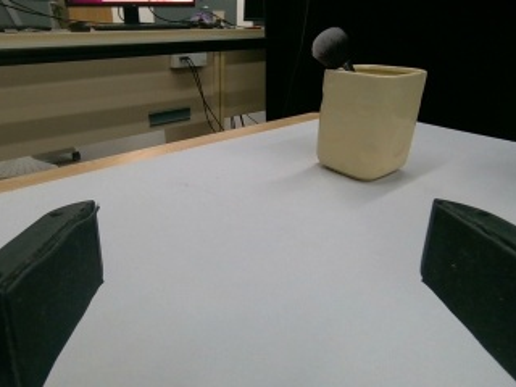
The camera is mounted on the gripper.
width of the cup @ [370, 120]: 0.097 metres
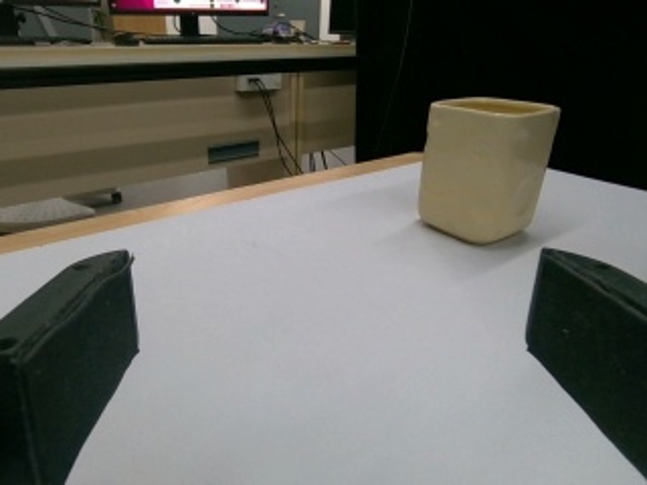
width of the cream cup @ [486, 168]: 0.095 metres
